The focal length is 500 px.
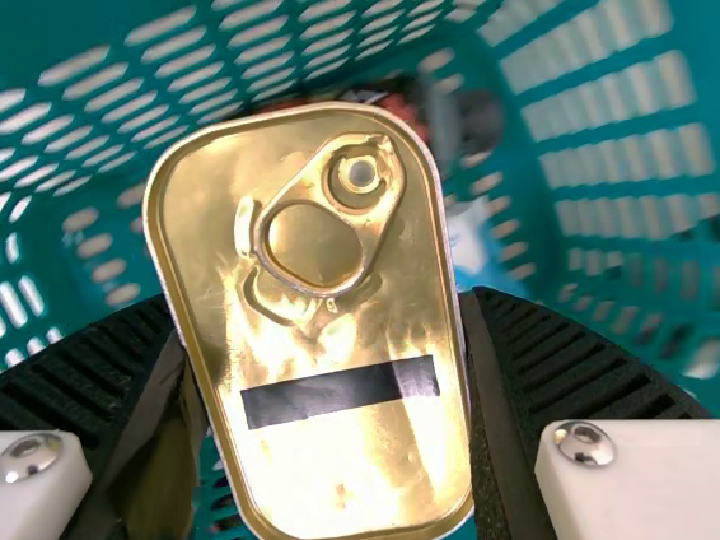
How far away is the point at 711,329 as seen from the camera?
0.236m

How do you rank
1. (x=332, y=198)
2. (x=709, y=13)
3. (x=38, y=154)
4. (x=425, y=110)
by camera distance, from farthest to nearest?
1. (x=425, y=110)
2. (x=38, y=154)
3. (x=709, y=13)
4. (x=332, y=198)

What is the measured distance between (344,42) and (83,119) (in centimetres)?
13.7

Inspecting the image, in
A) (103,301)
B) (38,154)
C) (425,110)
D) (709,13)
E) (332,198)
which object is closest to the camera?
(332,198)

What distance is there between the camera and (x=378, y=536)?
0.110m

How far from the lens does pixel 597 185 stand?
292 mm

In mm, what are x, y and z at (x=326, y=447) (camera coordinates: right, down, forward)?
(-7, 38, 107)

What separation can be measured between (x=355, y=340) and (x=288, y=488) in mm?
36

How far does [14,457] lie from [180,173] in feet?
0.177

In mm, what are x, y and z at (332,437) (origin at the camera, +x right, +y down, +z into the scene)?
(-6, 36, 107)

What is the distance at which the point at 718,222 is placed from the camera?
0.227 m

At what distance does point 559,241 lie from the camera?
0.346 m

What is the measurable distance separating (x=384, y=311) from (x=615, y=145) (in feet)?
0.735

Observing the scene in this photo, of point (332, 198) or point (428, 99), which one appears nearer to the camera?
point (332, 198)

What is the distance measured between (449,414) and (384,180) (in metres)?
0.052

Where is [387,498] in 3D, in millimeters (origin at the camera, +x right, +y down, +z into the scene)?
(6, 50, 109)

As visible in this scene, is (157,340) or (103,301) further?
(103,301)

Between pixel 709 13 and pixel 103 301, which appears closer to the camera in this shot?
pixel 709 13

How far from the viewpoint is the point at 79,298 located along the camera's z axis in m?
0.320

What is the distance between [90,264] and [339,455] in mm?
275

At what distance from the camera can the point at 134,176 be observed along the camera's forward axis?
0.318 m

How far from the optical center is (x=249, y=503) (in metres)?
0.108

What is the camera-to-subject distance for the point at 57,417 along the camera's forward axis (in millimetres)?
80
